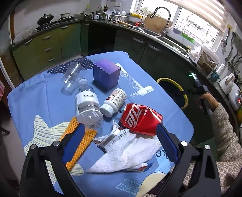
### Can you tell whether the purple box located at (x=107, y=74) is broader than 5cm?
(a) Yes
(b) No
a

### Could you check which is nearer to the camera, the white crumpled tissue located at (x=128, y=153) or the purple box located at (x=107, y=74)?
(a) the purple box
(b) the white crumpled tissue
b

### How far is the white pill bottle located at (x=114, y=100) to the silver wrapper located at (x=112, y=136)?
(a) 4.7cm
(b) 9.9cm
b

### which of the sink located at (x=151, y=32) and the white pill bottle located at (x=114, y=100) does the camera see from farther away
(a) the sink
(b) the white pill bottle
a

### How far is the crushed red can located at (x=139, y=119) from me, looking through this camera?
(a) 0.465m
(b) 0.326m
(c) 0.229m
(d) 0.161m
c

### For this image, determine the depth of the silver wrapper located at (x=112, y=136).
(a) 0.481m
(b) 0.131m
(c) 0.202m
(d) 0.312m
c

